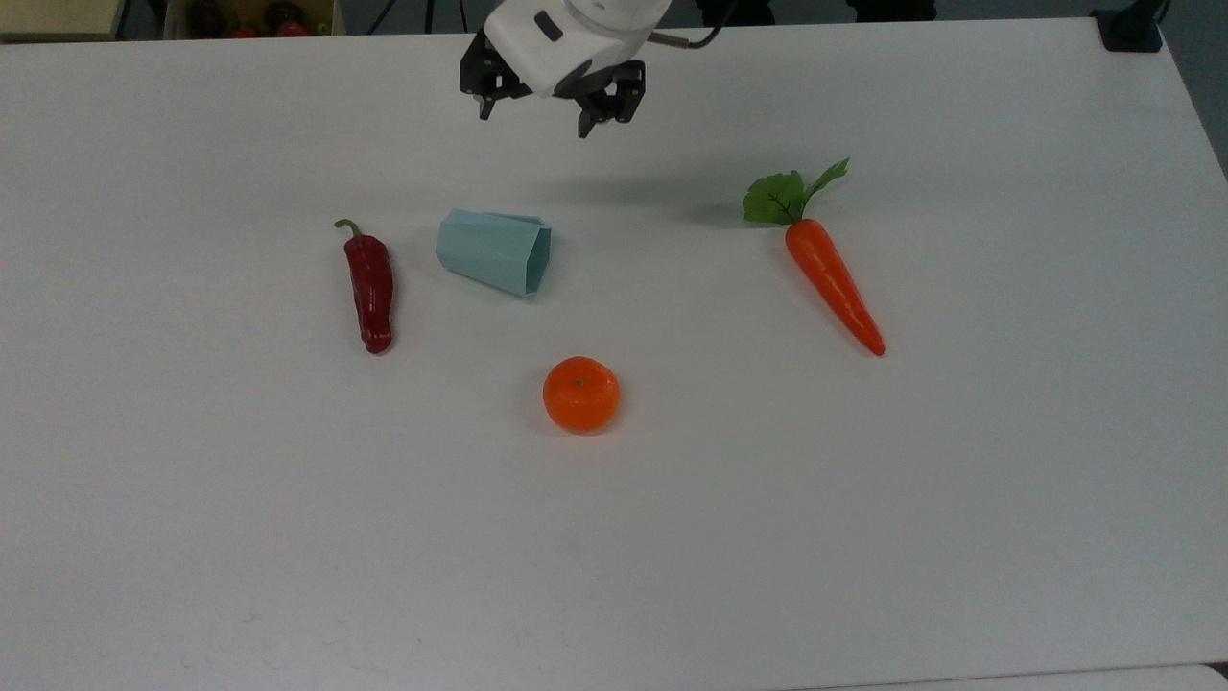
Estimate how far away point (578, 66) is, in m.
0.596
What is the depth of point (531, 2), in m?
0.580
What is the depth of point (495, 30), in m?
0.581
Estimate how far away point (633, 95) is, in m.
0.724
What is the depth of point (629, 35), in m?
0.595
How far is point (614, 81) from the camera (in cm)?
71.7
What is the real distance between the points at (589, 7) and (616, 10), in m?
0.018
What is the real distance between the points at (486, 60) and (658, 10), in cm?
16.0
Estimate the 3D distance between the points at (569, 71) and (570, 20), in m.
0.033
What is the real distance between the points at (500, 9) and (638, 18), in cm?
9.4
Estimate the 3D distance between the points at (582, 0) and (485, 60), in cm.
13.5
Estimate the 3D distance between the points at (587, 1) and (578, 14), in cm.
1.5
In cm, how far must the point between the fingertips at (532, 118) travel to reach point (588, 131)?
5.3
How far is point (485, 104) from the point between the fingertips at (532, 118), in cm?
5.8
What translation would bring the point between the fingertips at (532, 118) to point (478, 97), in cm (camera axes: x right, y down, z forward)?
-4.4, -0.7, -4.2
